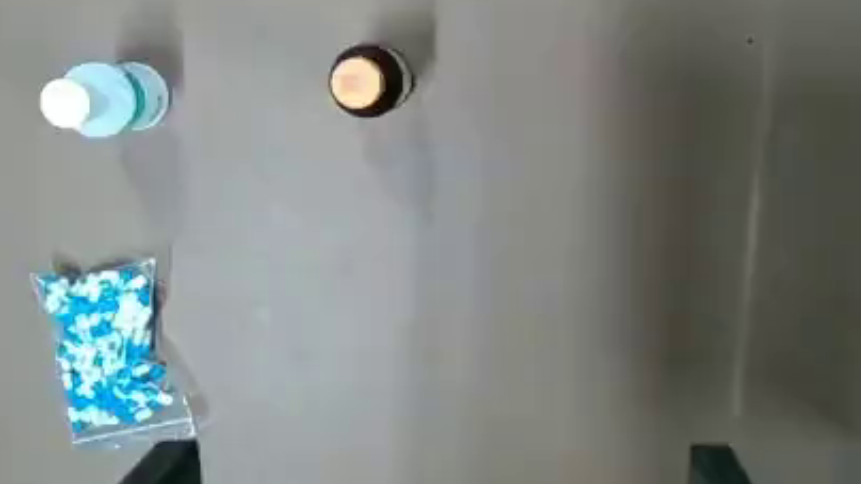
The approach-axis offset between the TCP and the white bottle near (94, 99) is 33.5 centimeters.
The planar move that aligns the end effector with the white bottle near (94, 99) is 23.2 centimeters left and 6.1 centimeters up.
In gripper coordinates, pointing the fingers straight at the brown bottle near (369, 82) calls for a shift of 6.8 centimeters left and 7.1 centimeters up.
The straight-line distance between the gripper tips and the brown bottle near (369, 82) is 34.3 centimeters.
